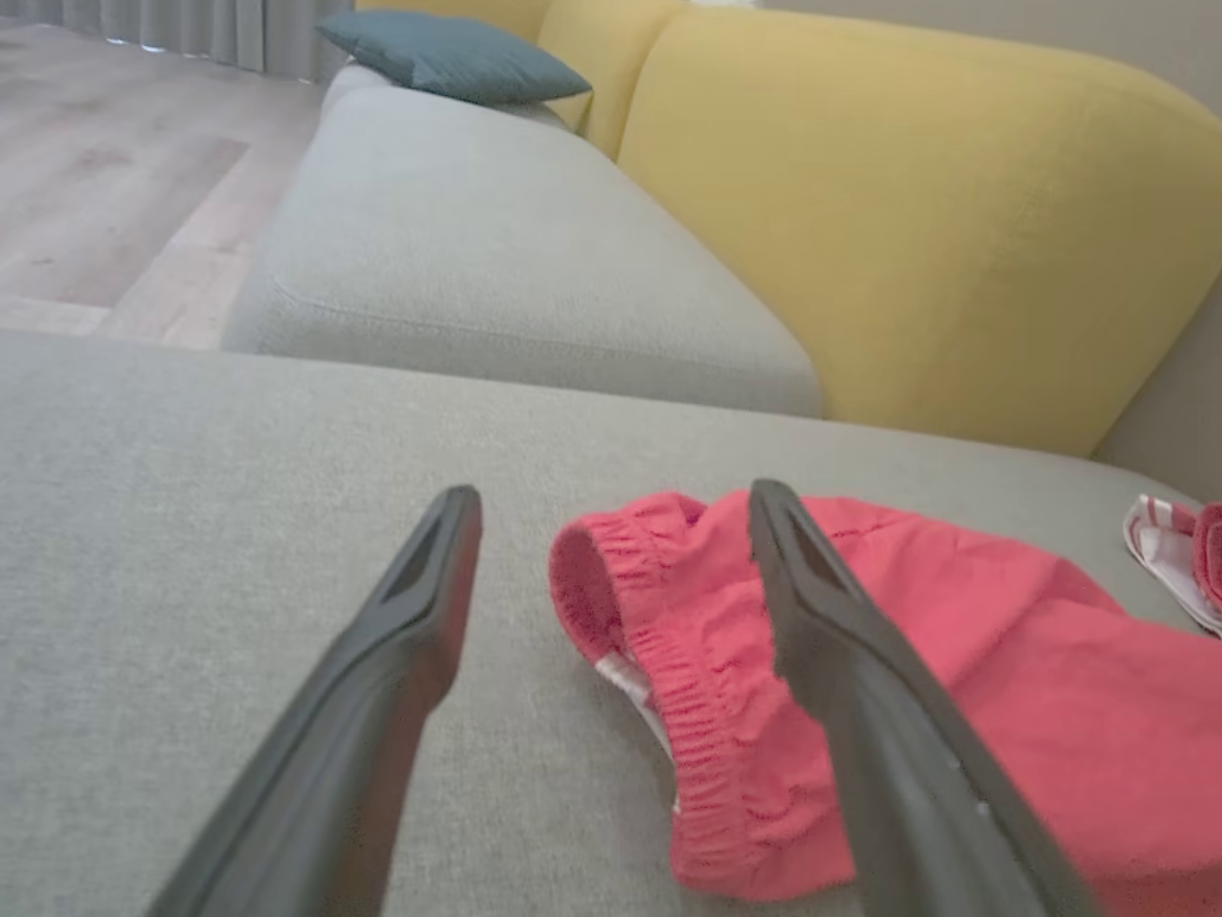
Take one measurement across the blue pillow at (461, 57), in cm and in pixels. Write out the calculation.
Actual size ≈ 65.2 cm
Opposite edges: (318, 26), (590, 86)
Size in the image = √((590 - 318)² + (86 - 26)²) = 279 px
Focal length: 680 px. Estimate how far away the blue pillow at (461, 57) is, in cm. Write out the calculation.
Depth = focal length × actual size / size in the image = 680 × 65.2 / 279 = 158.9 cm
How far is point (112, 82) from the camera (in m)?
2.233
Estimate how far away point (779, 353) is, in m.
0.702
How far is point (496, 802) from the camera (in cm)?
18.9
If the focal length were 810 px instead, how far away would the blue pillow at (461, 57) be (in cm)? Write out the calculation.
Depth = focal length × actual size / size in the image = 810 × 65.2 / 279 = 189.3 cm
